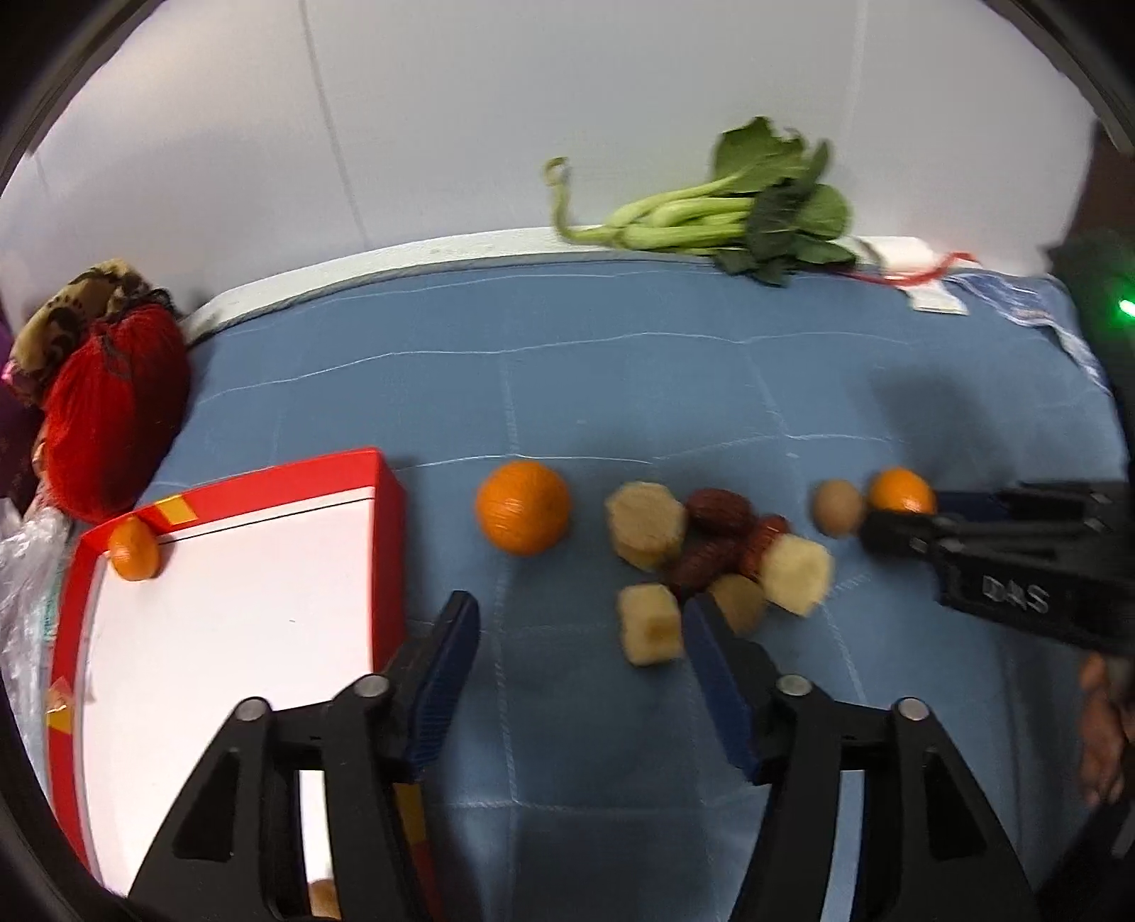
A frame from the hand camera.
Would you mind estimating how wide the small orange at (522,507) is?
Options: 2 cm | 1 cm | 3 cm | 7 cm
Answer: 3 cm
Estimate how far from the lens the small orange at (522,507) is.
Options: 7 cm | 15 cm
Answer: 15 cm
How far is the tangerine at (900,491) located from the blue quilt at (585,792)?
Options: 17 cm | 33 cm | 9 cm | 66 cm
Answer: 17 cm
Compare the tangerine at (900,491) with the blue quilt: which one is closer to the camera?
Options: the tangerine | the blue quilt
Answer: the blue quilt
